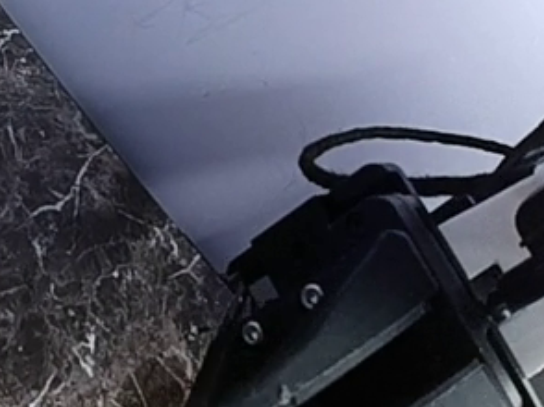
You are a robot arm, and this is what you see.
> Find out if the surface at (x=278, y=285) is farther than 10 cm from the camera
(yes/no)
Yes
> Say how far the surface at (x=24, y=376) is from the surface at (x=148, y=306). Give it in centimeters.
Close to 19.1 cm.
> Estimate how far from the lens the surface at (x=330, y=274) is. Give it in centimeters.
Its depth is about 17.2 cm.
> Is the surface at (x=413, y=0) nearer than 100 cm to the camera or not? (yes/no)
Yes
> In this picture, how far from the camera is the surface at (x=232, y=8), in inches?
It's roughly 28.2 in from the lens.
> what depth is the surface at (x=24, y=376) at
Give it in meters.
About 0.427 m.
